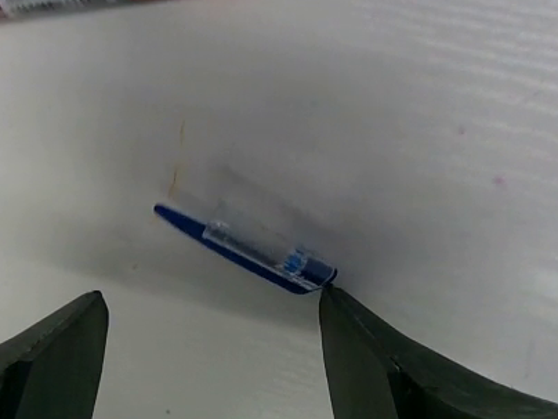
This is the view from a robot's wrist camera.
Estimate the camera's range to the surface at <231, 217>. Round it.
0.15 metres
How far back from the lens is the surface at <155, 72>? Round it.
0.14 metres
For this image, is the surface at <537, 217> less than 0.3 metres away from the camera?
yes
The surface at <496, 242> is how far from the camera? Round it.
0.14 metres
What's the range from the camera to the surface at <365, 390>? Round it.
0.10 metres
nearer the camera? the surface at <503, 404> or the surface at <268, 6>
the surface at <503, 404>
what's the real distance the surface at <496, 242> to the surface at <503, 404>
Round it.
0.07 metres
